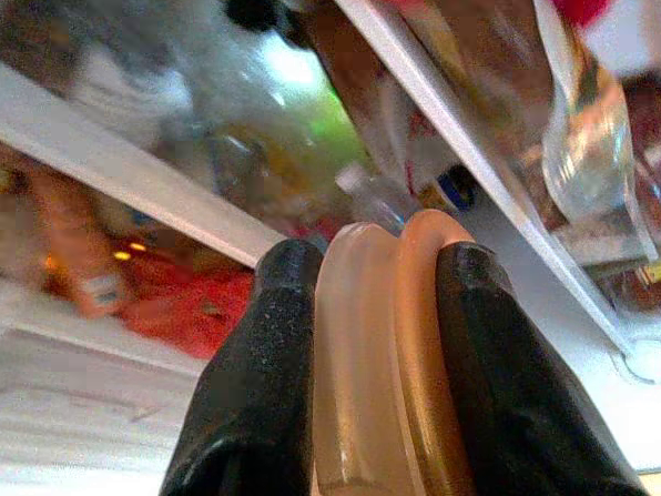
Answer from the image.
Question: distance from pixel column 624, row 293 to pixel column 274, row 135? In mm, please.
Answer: Around 392 mm, point to point.

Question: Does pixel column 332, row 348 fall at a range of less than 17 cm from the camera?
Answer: Yes.

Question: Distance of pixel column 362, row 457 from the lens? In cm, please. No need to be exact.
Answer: I'd estimate 7 cm.

